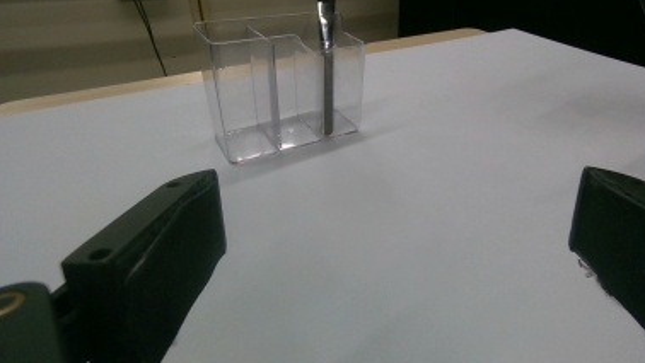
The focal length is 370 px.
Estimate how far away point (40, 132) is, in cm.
33.4
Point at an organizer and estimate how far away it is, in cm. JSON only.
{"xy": [280, 89], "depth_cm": 29.0}
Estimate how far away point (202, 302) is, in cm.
19.9
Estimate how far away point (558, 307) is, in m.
0.207
